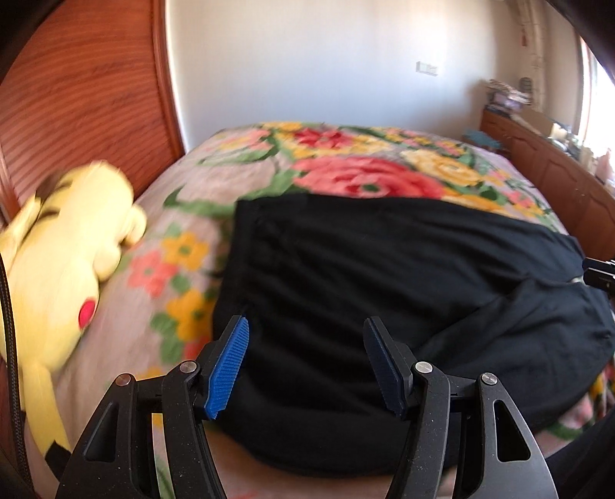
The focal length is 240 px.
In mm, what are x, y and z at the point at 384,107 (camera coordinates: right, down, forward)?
(541, -1065, 1340)

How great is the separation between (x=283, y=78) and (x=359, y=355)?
164.1 centimetres

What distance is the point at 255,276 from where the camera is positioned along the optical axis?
0.31 meters

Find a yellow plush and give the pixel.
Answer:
(58, 250)

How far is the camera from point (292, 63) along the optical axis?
115.2cm

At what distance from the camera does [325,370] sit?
9.05 inches

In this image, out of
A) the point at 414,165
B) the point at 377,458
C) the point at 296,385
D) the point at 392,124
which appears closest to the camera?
the point at 377,458

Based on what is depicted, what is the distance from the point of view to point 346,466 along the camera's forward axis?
0.503 ft

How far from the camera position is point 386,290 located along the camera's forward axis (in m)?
0.30

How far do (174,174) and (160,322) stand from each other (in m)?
0.44

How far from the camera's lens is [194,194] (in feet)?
1.50

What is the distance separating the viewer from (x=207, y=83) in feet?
3.94

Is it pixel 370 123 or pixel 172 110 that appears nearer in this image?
pixel 172 110

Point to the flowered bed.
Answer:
[346,169]

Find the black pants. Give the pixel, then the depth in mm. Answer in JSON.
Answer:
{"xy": [384, 276], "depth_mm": 319}

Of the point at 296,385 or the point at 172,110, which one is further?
the point at 172,110

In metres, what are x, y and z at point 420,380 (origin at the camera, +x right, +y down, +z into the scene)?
(0.039, 0.040, 0.068)

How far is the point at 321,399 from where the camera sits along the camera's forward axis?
20.6 cm

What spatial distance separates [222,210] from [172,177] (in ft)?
0.77

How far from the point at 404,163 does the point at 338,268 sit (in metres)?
0.51
